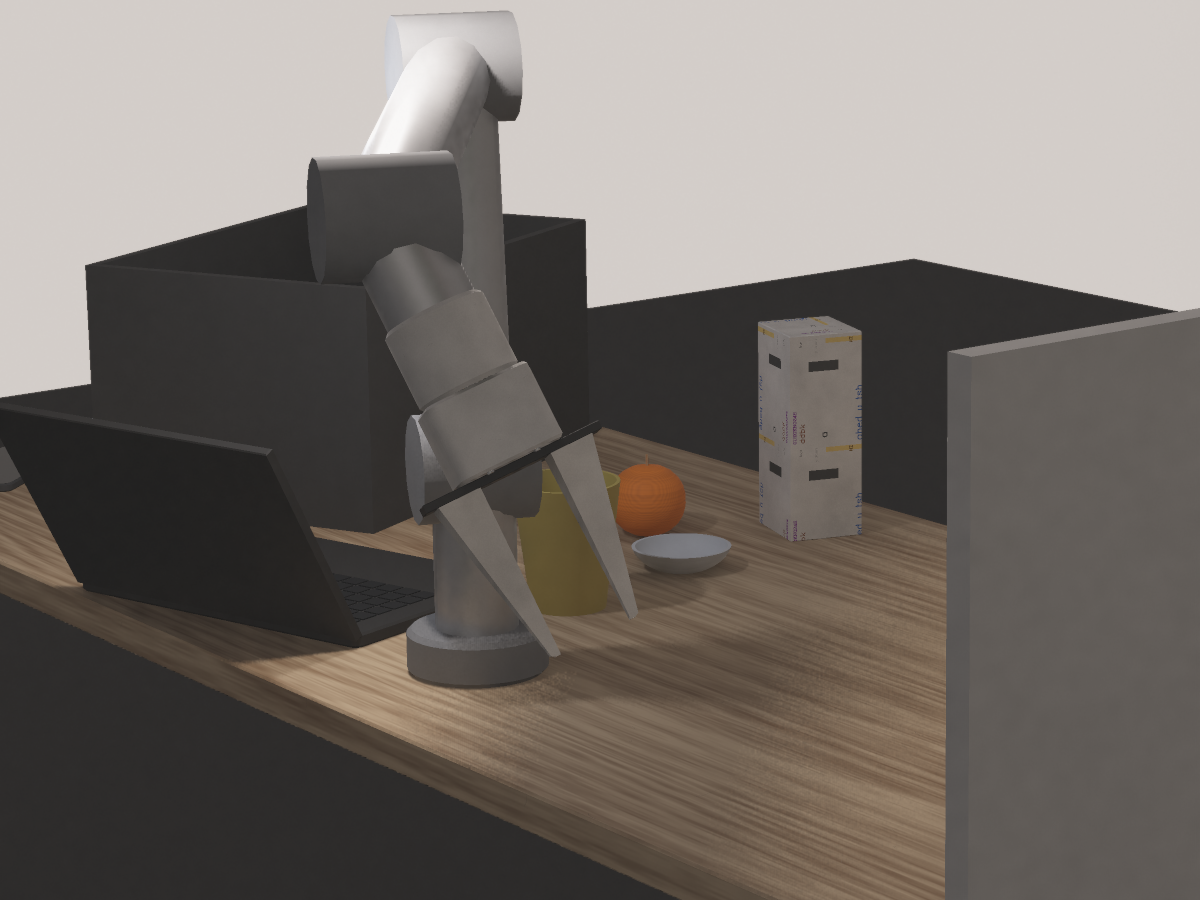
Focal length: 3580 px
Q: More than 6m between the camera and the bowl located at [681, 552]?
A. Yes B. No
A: B
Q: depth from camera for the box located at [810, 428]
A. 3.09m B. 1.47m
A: A
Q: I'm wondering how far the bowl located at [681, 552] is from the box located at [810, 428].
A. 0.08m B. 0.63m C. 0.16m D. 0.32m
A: C
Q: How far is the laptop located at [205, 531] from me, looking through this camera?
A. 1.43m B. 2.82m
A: B
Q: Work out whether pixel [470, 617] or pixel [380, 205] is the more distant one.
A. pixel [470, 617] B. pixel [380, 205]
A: A
